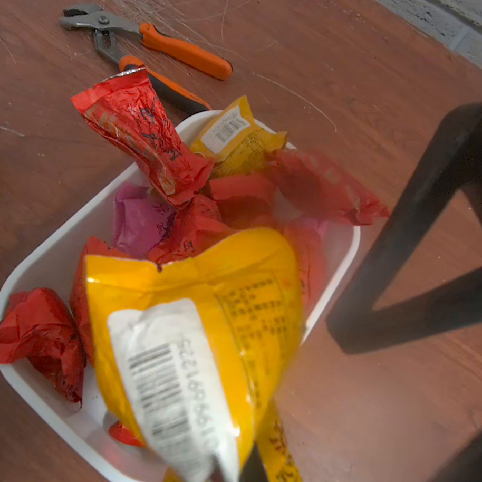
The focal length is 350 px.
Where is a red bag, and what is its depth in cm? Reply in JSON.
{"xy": [121, 107], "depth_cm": 23.7}
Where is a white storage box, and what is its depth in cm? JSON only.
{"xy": [142, 479], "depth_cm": 18.8}
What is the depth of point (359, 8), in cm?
49.0
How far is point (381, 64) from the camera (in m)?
0.45
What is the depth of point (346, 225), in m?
0.27
